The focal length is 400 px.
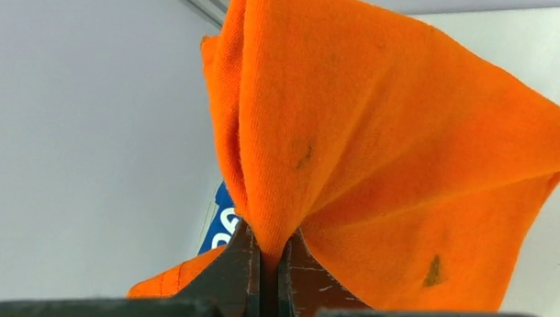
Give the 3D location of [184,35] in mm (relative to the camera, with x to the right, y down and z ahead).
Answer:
(-118, -150, 490)

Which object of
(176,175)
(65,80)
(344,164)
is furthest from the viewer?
(176,175)

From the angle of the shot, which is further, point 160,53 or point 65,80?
point 160,53

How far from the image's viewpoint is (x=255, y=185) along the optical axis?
109 mm

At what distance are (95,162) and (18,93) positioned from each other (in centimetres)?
10.1

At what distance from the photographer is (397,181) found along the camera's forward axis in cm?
14.9

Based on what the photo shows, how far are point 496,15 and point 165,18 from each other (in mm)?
347

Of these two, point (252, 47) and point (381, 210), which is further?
point (381, 210)

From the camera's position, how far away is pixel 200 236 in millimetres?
556

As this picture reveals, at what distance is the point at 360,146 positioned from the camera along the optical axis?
135 millimetres

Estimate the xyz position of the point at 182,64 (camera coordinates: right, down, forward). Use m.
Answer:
(-0.122, -0.116, 0.495)

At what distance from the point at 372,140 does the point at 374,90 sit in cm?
1.7

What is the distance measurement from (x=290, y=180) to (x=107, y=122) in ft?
1.22

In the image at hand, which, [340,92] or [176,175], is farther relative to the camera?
[176,175]

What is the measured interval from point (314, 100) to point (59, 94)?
354 millimetres

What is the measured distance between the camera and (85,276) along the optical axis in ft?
1.44

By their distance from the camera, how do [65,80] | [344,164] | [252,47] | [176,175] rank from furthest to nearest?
[176,175] > [65,80] > [344,164] > [252,47]

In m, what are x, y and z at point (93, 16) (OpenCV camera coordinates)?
(-0.188, -0.143, 0.399)

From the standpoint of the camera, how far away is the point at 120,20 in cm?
42.3

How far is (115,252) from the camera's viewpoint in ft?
1.52

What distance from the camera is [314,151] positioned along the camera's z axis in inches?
4.65

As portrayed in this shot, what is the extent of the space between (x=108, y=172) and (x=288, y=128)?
1.251 ft

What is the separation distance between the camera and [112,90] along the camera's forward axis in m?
0.43
